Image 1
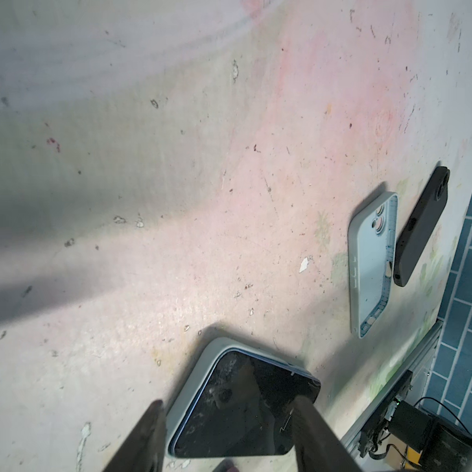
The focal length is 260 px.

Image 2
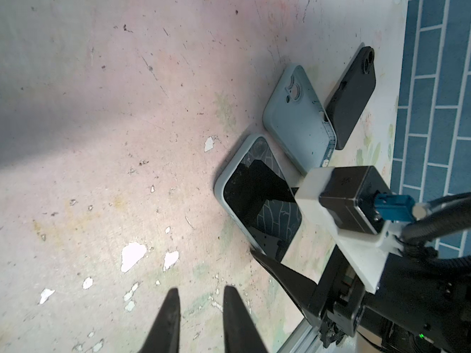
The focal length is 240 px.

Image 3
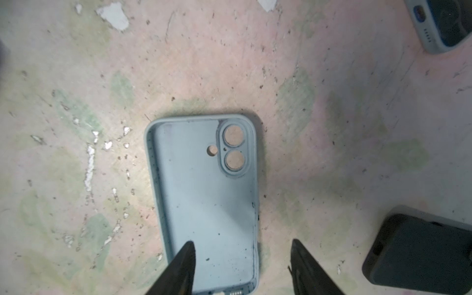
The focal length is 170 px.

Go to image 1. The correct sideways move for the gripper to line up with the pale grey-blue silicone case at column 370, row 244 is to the right.
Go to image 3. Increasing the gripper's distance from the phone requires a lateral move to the left.
